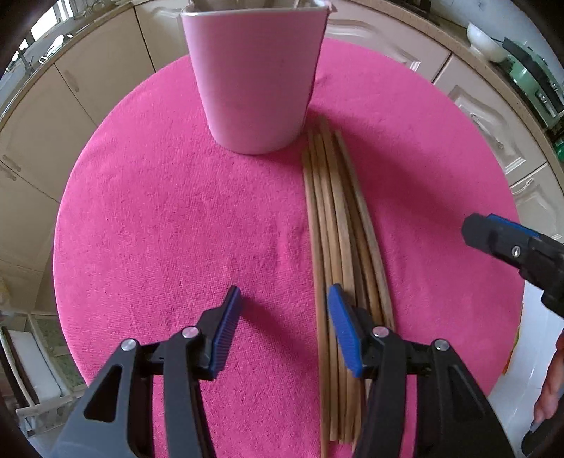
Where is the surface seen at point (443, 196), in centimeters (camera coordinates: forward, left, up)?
(14.7, -13.7, 3.3)

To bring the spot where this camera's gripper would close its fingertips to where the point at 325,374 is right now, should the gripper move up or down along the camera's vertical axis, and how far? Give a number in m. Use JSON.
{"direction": "down", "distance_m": 0.045}

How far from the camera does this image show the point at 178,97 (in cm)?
16.0

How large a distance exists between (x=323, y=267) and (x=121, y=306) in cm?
13.1

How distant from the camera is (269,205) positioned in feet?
0.432

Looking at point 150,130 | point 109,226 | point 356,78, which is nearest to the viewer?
point 109,226

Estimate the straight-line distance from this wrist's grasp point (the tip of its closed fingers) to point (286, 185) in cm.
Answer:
6.7

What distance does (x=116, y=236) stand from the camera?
11.8 cm

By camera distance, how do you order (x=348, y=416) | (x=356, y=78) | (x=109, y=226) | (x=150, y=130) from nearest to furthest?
(x=348, y=416) < (x=109, y=226) < (x=150, y=130) < (x=356, y=78)

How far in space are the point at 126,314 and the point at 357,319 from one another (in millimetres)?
133

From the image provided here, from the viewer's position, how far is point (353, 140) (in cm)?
15.4

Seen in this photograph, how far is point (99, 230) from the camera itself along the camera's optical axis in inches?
4.65

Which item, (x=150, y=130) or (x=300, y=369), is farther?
(x=150, y=130)

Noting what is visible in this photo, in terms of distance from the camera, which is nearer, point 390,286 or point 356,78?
point 390,286

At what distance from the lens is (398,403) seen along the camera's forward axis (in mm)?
38

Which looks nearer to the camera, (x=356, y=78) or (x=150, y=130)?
(x=150, y=130)

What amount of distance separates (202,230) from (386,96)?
0.732ft

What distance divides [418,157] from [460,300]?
0.126 meters

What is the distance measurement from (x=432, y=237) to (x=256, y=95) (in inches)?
5.99

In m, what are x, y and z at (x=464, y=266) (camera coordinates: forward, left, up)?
(0.130, -0.147, -0.026)

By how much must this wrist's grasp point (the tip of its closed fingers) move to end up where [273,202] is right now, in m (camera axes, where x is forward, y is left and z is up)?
(0.002, 0.006, 0.055)

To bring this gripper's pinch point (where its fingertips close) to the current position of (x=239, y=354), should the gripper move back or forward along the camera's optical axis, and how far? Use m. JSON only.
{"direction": "back", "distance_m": 0.025}

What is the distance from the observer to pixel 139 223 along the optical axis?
0.122m

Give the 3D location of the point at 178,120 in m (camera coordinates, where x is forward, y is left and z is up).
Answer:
(0.150, 0.089, 0.098)

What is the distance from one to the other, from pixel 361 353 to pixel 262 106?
0.128 m

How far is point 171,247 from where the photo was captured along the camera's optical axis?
0.393ft

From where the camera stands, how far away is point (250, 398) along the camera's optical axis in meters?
0.098
